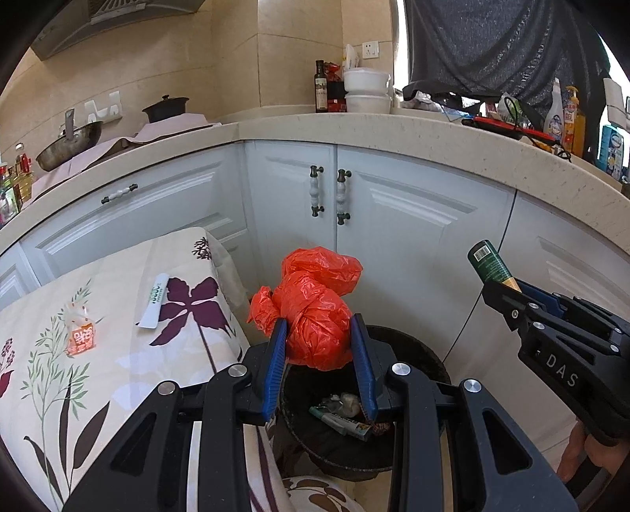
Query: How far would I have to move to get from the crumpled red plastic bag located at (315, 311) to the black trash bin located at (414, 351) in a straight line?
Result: approximately 0.363 m
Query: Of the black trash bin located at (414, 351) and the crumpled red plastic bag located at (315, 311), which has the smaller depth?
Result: the crumpled red plastic bag
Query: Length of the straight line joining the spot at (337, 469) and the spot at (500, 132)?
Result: approximately 0.753 m
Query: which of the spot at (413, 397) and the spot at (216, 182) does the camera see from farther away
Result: the spot at (216, 182)
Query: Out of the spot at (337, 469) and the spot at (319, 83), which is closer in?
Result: the spot at (337, 469)
